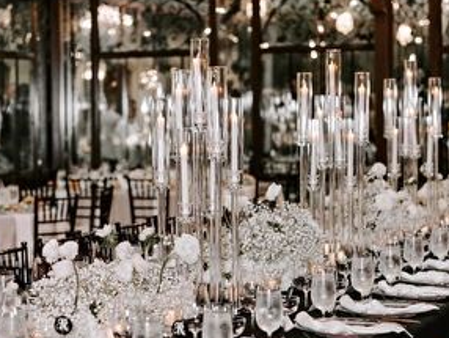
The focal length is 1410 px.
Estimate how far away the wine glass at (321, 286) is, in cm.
559.0
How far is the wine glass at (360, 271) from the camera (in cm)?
619.5
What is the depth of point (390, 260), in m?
7.00
